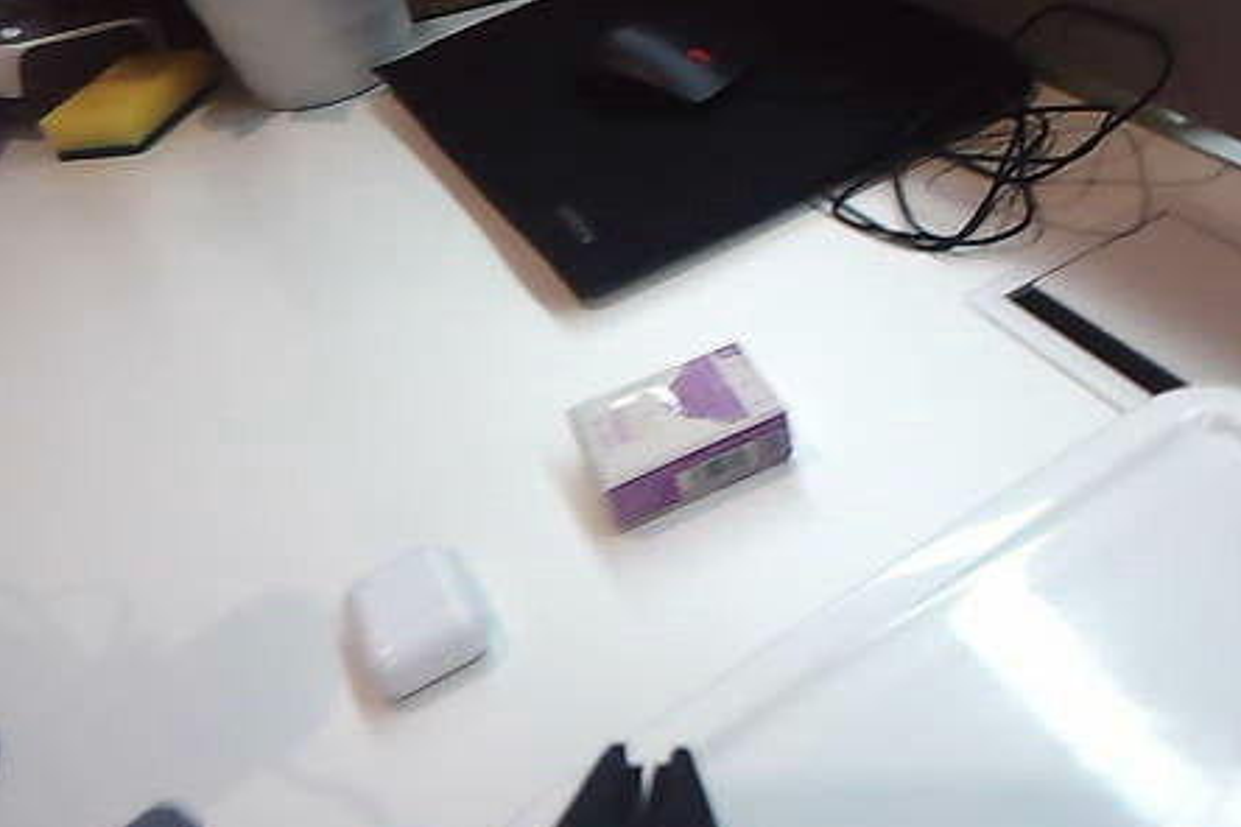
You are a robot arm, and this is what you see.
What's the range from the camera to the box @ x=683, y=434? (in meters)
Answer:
Somewhere near 0.473 meters.
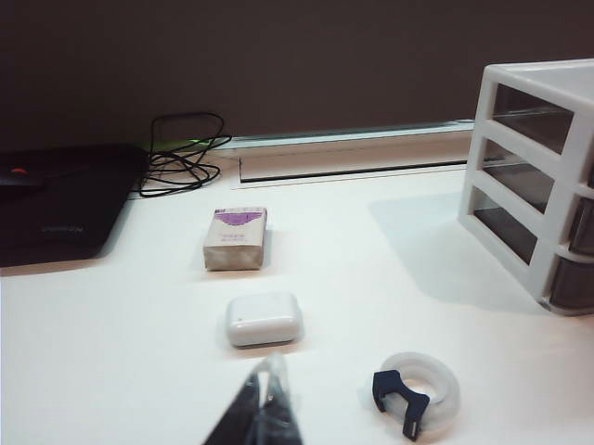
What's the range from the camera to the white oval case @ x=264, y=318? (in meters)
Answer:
Somewhere near 0.304 meters.
